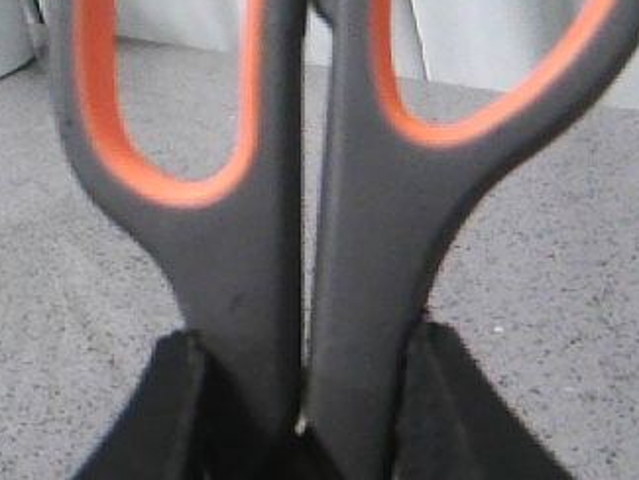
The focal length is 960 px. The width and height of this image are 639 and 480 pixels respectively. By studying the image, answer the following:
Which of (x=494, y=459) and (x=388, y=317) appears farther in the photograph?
(x=388, y=317)

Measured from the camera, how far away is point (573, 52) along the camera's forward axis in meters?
0.10

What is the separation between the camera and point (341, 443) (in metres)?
0.11

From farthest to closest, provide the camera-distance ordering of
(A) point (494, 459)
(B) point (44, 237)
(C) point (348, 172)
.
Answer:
1. (B) point (44, 237)
2. (C) point (348, 172)
3. (A) point (494, 459)

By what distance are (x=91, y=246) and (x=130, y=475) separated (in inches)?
18.27

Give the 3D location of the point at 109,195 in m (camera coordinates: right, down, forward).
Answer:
(-0.024, -0.005, 0.108)

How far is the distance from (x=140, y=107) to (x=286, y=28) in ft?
2.19

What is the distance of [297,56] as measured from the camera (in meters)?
0.10

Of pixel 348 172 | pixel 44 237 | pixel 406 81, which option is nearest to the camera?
pixel 348 172

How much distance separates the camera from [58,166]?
26.55 inches

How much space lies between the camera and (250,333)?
0.352 feet

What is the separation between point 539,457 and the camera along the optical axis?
8.6 centimetres

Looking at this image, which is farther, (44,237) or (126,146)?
(44,237)

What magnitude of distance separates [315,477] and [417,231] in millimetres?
30

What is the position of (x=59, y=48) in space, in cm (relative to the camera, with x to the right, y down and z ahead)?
(-3.0, -2.2, 10.8)

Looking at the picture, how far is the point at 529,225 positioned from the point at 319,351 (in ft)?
1.15

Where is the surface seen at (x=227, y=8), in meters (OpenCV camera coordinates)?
(-0.081, -0.202, 0.825)

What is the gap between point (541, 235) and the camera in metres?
0.43

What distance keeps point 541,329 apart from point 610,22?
0.931ft

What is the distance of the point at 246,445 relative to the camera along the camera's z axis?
0.11 m

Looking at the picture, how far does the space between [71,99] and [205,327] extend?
30mm

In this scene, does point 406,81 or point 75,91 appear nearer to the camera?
point 75,91

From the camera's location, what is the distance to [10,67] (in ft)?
3.11
